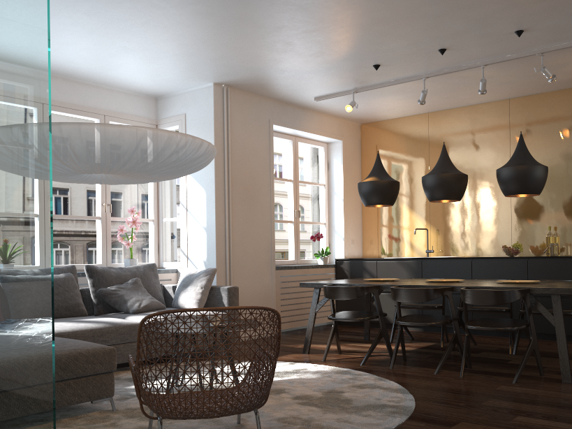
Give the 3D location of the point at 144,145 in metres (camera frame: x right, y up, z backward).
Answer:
(-0.77, 0.37, -3.41)

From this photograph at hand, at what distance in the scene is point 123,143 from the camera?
11.0ft

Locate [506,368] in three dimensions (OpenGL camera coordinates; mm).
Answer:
(1778, -1243, -4888)

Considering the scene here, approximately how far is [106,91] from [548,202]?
5125 mm

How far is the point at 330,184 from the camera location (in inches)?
337

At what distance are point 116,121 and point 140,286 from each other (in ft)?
6.43

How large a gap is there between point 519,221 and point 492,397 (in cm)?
386

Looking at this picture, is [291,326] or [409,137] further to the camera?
[409,137]

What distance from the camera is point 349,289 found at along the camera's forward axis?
5218 millimetres

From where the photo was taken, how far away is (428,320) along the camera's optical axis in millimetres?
4962

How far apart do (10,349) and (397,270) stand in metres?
5.84

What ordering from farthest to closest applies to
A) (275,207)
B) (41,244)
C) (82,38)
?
(275,207) → (82,38) → (41,244)

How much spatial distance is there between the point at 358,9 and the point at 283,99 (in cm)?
274

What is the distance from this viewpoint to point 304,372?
4.85m

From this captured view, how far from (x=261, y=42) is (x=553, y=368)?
12.0 feet

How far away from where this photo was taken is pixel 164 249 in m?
19.1

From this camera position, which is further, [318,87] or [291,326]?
[291,326]

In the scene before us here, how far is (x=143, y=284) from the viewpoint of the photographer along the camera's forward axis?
6113 millimetres

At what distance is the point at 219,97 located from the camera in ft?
22.1

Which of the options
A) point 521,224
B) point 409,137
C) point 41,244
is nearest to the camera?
point 41,244

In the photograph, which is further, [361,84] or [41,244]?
[361,84]

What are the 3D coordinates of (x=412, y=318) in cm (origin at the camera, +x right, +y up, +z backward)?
(106, -87, -511)

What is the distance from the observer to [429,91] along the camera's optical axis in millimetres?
7111
